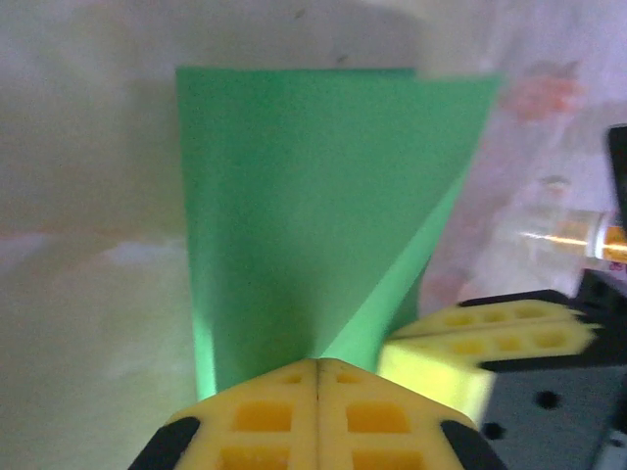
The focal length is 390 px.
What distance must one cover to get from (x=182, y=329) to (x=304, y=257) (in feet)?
0.117

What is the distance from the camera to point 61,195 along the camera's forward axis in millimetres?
63

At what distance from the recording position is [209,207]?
0.082m

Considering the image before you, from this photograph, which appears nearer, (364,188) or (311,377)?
(311,377)

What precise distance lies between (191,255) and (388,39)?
8.6 centimetres

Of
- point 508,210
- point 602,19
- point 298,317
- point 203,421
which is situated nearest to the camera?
point 203,421

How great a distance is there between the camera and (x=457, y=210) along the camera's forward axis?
0.164 metres

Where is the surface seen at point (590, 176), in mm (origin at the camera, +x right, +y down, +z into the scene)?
(242, -51, 334)

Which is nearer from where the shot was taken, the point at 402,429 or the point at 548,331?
the point at 402,429

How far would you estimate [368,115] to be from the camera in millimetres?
111

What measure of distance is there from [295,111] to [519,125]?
6.13 inches

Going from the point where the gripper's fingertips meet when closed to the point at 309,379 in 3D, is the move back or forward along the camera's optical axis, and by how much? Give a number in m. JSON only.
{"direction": "back", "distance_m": 0.017}

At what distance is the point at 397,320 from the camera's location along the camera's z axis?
143 millimetres

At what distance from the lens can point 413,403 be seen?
0.226 feet

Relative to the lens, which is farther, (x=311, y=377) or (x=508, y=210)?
(x=508, y=210)

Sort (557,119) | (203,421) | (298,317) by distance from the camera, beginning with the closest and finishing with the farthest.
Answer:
(203,421)
(298,317)
(557,119)

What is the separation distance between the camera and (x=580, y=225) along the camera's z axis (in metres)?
0.337

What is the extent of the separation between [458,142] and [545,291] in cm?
6.6

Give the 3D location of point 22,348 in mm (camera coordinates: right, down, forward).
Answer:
(-48, 19, 63)

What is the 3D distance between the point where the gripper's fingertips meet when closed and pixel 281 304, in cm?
1.6

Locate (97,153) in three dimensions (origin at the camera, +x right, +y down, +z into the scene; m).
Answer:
(-0.037, -0.014, 0.066)

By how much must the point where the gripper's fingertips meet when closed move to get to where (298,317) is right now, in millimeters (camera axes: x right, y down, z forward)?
(-5, -7, 9)

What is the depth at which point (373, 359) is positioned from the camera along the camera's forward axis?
0.134 meters

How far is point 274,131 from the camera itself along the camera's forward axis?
90 mm

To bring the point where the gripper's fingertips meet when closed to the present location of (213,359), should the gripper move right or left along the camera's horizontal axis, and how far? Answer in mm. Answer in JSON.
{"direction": "left", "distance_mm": 24}

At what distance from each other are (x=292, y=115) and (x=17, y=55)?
5.3cm

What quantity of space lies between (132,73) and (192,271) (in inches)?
1.56
